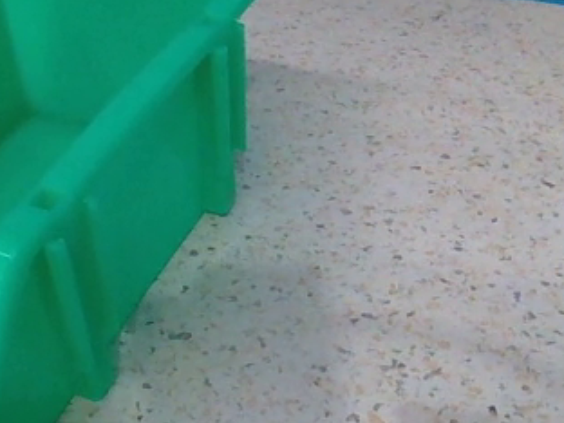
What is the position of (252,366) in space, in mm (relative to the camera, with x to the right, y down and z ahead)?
(-9, 48, 217)

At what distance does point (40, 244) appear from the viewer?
0.492 feet

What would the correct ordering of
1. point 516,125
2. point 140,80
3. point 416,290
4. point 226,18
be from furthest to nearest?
1. point 516,125
2. point 416,290
3. point 226,18
4. point 140,80

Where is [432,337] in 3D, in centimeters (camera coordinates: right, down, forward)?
(4.8, 4.0, 22.8)

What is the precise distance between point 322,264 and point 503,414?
78 millimetres

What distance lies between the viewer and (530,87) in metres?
0.34

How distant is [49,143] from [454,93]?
0.601ft

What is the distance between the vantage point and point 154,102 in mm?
188

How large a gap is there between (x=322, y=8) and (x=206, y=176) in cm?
19.0

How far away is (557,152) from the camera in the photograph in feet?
1.00

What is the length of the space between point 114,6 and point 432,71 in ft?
0.53

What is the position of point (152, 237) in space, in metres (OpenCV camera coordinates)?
(-0.041, 0.008, 0.221)

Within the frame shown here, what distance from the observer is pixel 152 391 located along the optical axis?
209 mm

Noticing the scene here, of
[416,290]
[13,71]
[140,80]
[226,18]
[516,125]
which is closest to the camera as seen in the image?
[140,80]

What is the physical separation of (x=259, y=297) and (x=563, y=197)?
127 mm

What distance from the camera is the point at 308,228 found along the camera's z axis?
26.5 centimetres

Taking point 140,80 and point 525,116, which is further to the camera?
point 525,116

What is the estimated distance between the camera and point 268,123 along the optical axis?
31.6cm

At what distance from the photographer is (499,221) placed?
271 mm

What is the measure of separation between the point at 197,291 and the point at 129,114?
3.16 inches

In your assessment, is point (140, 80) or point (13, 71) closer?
point (140, 80)

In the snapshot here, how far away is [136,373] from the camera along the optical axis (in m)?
0.21

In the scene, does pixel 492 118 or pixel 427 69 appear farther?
pixel 427 69
